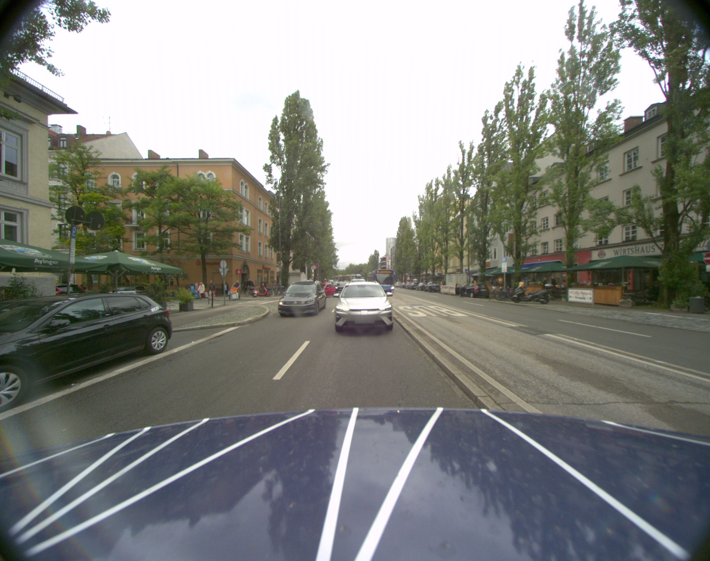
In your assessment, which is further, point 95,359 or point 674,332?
point 674,332

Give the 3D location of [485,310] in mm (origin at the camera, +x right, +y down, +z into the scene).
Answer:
(7214, 1535, 13931)

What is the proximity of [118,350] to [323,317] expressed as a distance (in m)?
7.56

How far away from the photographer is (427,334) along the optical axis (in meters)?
7.13

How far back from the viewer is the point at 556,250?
28429 mm

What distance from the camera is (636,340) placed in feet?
22.8

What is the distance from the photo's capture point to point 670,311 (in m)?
12.4

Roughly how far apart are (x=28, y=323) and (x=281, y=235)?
90.9 feet

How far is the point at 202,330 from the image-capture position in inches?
341

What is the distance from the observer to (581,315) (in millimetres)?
12233

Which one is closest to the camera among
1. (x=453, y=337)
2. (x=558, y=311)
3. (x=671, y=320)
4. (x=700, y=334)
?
(x=453, y=337)

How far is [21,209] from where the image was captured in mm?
11904

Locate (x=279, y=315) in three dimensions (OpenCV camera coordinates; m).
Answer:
(-3.88, 1.63, 12.63)

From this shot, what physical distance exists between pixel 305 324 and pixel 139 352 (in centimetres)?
547

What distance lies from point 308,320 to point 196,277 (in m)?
27.4

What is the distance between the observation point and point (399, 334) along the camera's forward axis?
7717 millimetres

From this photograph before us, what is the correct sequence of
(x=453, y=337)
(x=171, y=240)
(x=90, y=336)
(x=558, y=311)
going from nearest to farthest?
(x=90, y=336)
(x=453, y=337)
(x=558, y=311)
(x=171, y=240)

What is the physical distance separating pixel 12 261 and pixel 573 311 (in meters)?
22.4

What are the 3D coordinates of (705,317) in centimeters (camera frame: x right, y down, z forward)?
(1548, 152, 1105)

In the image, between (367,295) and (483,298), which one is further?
(483,298)

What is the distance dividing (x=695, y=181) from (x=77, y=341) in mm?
20049

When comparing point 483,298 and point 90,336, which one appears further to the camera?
point 483,298

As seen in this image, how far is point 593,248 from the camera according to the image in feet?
77.6
